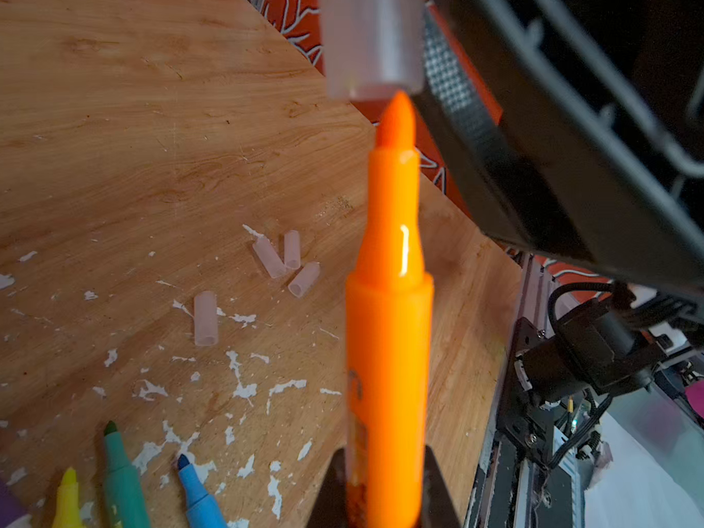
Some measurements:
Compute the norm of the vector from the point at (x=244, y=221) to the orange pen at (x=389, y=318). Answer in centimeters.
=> About 31.2 centimeters
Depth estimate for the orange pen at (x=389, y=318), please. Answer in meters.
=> About 0.058 meters
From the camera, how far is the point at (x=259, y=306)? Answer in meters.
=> About 0.298 meters
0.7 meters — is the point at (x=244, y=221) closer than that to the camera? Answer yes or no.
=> Yes
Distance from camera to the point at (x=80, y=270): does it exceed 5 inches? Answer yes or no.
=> Yes
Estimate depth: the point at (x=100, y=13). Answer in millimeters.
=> About 424 millimeters
